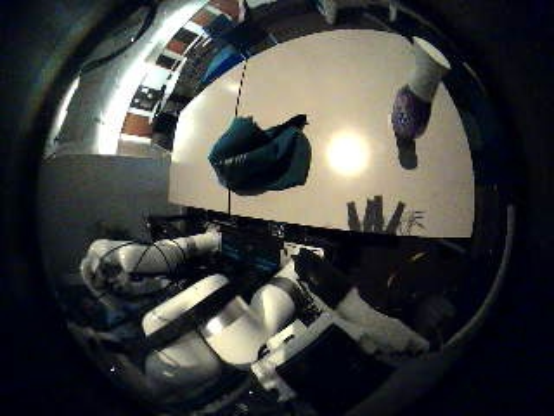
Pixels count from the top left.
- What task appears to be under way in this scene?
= The robot appears to be set up to handle the crumpled cloth on the table, although the exact task is not clear.
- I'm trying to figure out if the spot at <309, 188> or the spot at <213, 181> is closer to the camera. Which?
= spot at <309, 188>
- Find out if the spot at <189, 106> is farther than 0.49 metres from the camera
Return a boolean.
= True
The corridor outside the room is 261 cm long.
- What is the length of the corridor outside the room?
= The corridor outside the room is 261 cm long.
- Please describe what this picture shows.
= A fisheye view shows a pale, glossy table with a crumpled dark teal cloth and a purple and white object on it, alongside white robotic equipment and cables.
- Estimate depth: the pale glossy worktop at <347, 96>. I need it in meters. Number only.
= 0.265
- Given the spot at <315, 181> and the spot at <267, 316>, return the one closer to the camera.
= spot at <267, 316>
